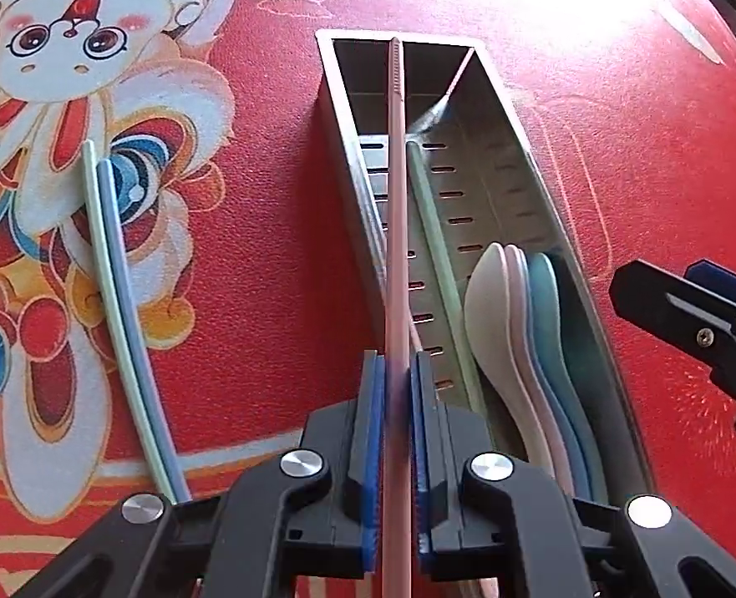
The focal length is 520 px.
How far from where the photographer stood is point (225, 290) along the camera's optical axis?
21.4 centimetres

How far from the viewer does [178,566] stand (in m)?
0.07

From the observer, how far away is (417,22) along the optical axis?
1.030ft

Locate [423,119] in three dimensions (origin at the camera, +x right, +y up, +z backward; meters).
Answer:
(0.031, 0.101, -0.278)

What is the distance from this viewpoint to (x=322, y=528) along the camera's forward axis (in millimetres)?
72

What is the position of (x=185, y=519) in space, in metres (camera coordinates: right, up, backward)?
(-0.029, -0.036, -0.074)

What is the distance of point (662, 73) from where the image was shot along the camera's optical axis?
38.3cm

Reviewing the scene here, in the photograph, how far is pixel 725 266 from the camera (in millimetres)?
305

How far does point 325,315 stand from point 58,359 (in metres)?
0.12

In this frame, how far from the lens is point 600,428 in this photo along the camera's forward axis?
7.97 inches

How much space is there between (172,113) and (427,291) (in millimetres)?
157

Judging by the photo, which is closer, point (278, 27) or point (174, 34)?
point (174, 34)

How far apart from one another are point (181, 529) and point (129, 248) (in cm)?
16.6

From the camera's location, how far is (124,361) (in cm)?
18.6

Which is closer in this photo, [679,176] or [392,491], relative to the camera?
[392,491]

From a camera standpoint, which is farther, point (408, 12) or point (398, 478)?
point (408, 12)

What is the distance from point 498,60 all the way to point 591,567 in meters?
0.33

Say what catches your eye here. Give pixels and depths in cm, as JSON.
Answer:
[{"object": "pink chopstick", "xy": [396, 261], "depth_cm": 14.3}]
